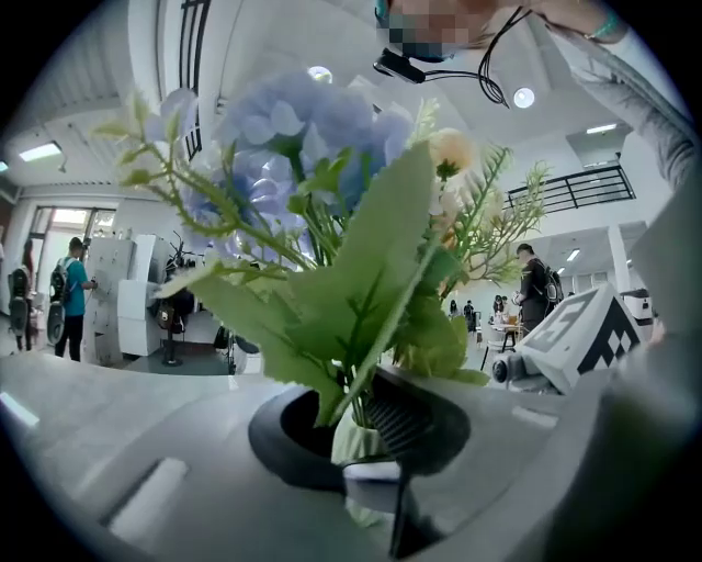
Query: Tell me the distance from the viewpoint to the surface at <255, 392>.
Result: Approx. 0.284 metres.
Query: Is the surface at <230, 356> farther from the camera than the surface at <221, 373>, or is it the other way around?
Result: The surface at <230, 356>.
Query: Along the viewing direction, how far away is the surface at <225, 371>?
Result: Approx. 1.581 metres.
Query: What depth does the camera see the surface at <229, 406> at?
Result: Approx. 0.216 metres.
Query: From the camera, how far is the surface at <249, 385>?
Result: Approx. 0.306 metres.
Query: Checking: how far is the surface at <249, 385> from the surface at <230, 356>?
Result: Approx. 2.071 metres.
